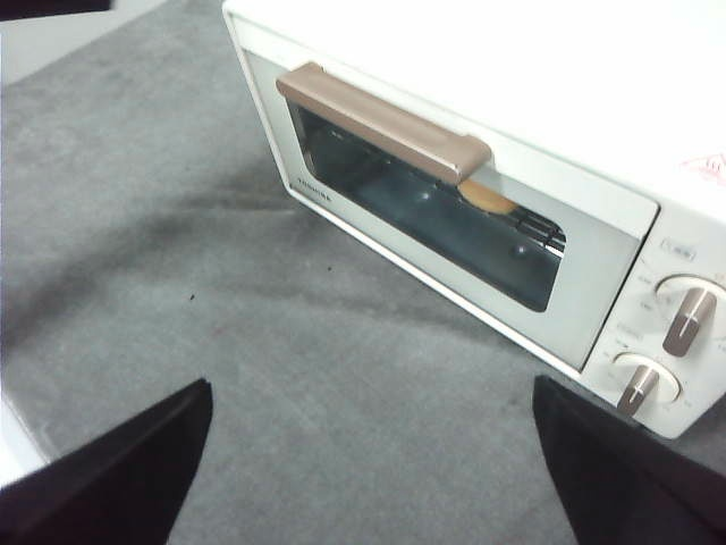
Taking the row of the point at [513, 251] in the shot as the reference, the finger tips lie below it.
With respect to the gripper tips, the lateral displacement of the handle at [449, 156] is 3.7 centimeters to the right.
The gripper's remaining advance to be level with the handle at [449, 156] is 14.5 centimeters.
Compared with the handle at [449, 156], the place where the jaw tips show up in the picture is lower.
